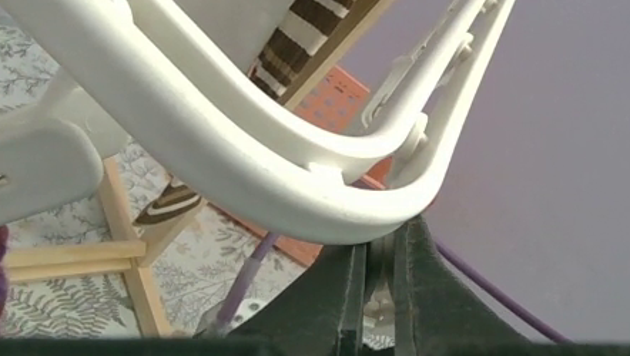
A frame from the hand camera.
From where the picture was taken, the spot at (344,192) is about 109 millimeters away.
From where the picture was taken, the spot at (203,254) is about 691 millimeters away.
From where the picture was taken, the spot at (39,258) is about 569 millimeters away.
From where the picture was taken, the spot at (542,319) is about 780 millimeters away.
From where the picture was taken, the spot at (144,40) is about 96 millimeters away.
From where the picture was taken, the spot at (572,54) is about 733 millimeters away.
